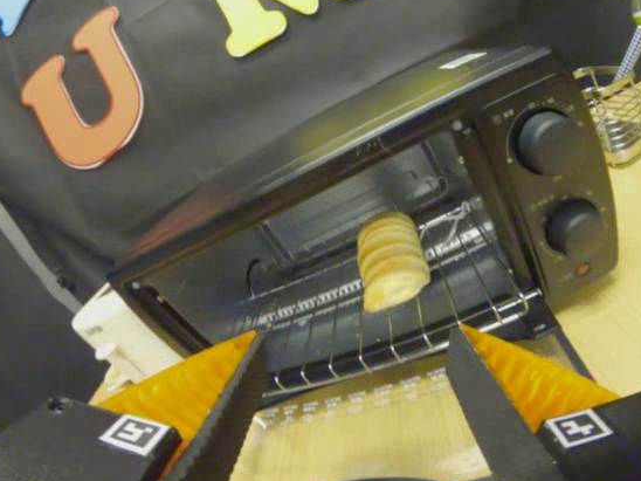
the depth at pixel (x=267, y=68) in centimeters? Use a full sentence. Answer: In this image, the depth of pixel (x=267, y=68) is roughly 53.7 centimeters.
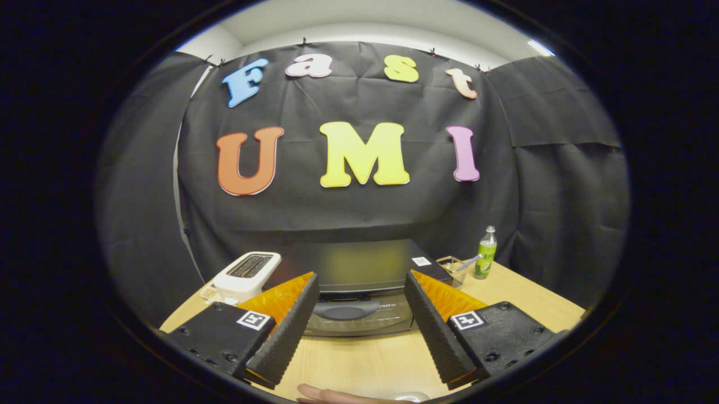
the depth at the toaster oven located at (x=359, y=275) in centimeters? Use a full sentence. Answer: In this image, the depth of the toaster oven located at (x=359, y=275) is roughly 29.0 centimeters.
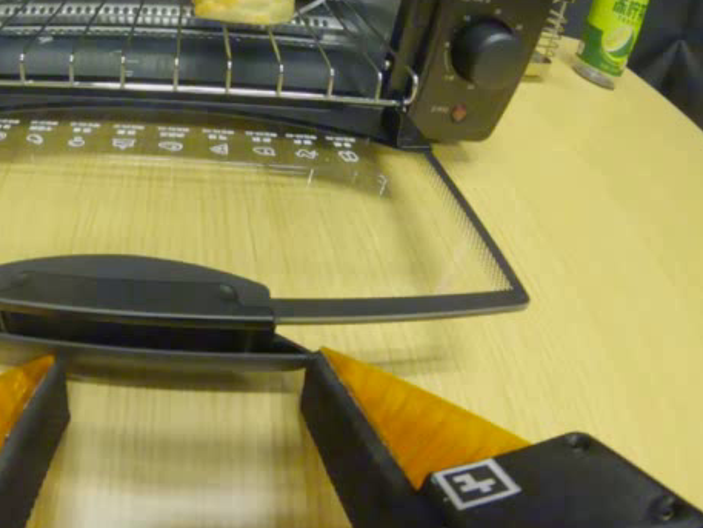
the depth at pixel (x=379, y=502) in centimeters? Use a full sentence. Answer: In this image, the depth of pixel (x=379, y=502) is roughly 9.5 centimeters.
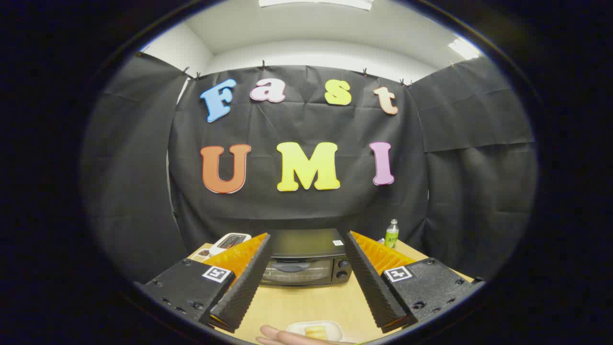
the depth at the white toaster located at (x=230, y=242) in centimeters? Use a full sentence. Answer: In this image, the depth of the white toaster located at (x=230, y=242) is roughly 49.3 centimeters.
